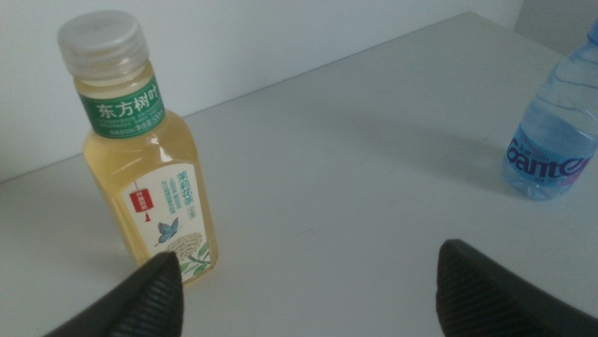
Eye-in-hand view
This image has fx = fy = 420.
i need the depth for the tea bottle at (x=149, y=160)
Approx. 247 mm.

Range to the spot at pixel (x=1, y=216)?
Approx. 396 mm.

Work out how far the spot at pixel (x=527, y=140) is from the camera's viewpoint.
Approx. 365 mm.

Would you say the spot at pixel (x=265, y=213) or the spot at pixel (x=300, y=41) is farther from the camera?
The spot at pixel (x=300, y=41).

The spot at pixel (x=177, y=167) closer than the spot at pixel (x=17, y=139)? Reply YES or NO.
YES.

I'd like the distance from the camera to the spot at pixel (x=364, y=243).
Approx. 375 mm.

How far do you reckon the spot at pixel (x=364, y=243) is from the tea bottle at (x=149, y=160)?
Approx. 206 mm.

